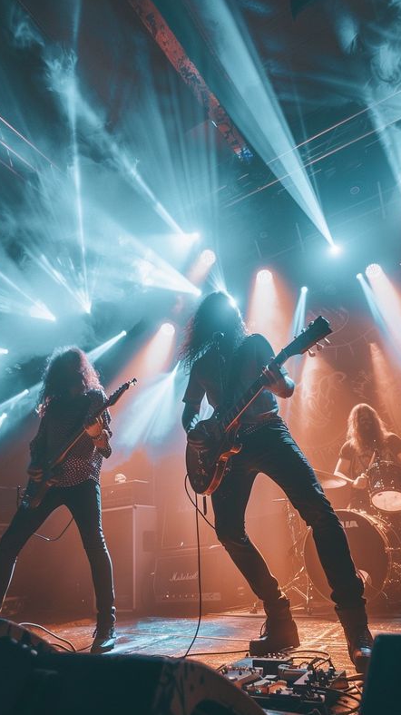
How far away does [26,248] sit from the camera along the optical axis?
8151mm

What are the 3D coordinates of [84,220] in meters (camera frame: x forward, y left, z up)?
(7.90, 2.10, 2.48)

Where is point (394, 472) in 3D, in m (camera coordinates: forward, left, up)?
(4.76, -2.15, -1.27)

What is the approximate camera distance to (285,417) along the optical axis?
7.42 meters

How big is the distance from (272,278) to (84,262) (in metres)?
3.77

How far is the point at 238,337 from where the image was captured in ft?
11.9

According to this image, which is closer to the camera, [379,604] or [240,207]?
[379,604]

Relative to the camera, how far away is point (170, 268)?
893 cm

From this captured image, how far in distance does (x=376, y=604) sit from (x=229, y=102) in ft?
21.1

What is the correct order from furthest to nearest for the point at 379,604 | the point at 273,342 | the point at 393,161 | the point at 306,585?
the point at 273,342 → the point at 393,161 → the point at 306,585 → the point at 379,604

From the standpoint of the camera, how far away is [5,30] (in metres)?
5.28

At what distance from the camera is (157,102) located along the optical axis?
6.40 metres

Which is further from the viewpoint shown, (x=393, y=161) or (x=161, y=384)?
(x=161, y=384)

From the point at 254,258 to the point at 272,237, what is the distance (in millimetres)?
699

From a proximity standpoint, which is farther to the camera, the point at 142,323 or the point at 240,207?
the point at 142,323

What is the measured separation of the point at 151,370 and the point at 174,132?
15.3ft

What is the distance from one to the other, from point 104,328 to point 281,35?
609 centimetres

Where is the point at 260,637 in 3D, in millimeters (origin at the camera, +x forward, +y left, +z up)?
(2630, -372, -1729)

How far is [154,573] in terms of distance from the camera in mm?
6047

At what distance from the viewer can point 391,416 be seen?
640cm

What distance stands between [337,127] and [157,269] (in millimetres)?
4163

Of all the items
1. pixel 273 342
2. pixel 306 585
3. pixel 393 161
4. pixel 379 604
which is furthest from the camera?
pixel 273 342

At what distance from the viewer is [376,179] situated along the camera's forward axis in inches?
261
